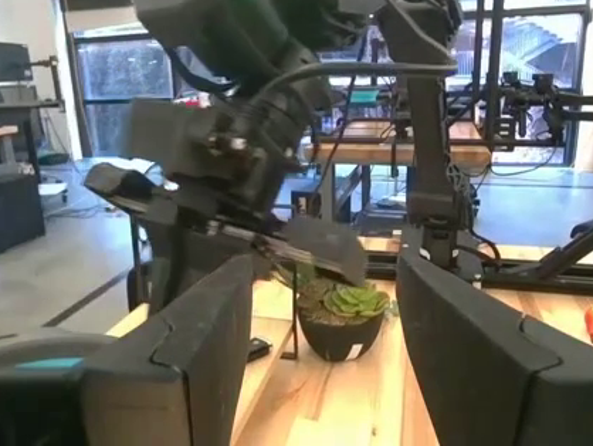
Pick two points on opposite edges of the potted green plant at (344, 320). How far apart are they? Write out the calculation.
Actual size: about 9.5 cm
Edges: (297, 306), (380, 331)
Size in the image = sqrt((380 - 297)^2 + (331 - 306)^2) = 87 px
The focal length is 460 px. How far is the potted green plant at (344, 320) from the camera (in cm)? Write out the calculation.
Distance from the camera = focal length * actual size / size in the image = 460 * 9.5 / 87 = 50.2 cm
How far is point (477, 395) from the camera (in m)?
0.071
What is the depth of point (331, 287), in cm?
52.2
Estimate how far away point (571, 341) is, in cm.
6.5
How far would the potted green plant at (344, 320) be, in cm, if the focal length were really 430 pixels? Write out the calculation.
Distance from the camera = focal length * actual size / size in the image = 430 * 9.5 / 87 = 47.0 cm
